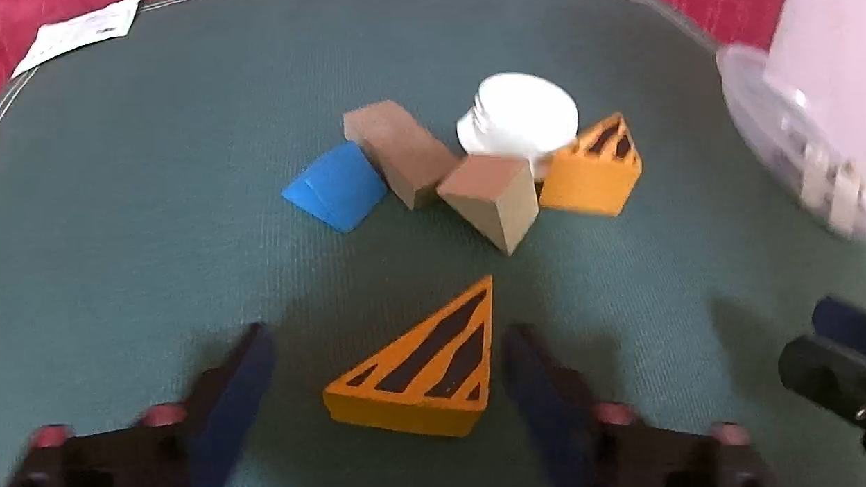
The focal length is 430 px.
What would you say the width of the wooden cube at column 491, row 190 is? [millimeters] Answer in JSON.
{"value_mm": 38}

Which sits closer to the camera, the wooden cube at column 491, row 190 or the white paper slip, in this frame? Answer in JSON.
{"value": "wooden cube"}

